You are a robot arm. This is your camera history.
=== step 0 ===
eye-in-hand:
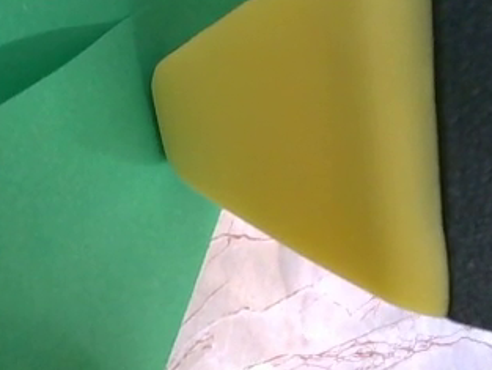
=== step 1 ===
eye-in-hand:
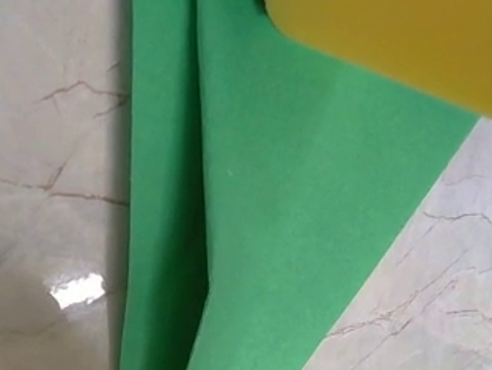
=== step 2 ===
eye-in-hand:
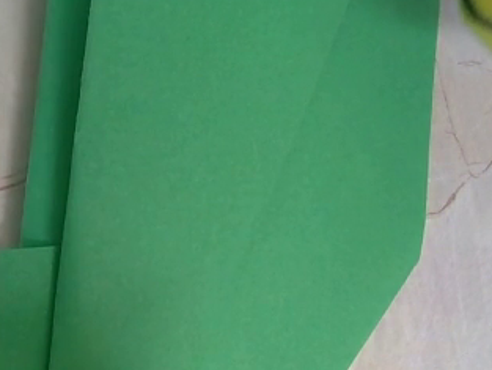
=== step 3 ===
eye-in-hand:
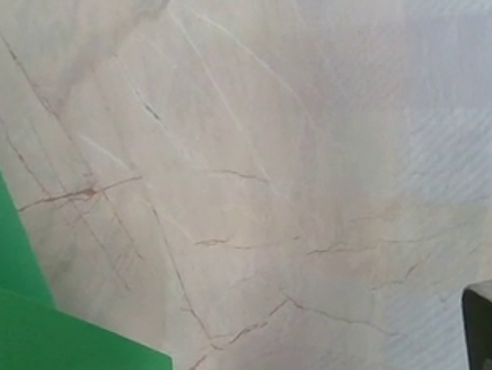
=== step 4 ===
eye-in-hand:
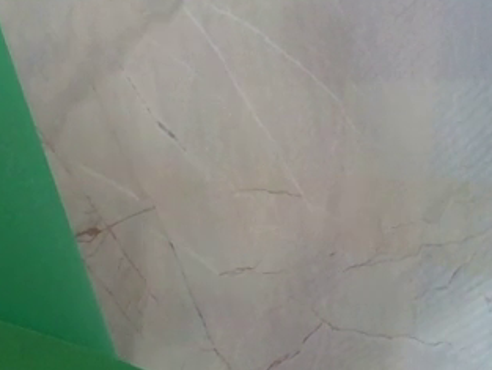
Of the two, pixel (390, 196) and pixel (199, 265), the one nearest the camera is pixel (199, 265).
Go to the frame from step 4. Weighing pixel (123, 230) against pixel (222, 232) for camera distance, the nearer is pixel (123, 230).
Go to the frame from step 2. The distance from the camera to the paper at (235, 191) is 99 millimetres.
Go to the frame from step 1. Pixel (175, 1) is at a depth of 75 millimetres.
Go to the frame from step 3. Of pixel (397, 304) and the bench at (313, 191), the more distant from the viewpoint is pixel (397, 304).
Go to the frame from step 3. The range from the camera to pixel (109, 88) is 118 millimetres.
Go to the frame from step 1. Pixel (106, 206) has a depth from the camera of 75 millimetres.
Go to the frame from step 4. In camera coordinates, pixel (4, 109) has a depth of 81 millimetres.
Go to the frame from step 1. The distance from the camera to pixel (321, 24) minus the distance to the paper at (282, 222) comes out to -30 millimetres.
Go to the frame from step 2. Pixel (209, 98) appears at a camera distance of 94 millimetres.
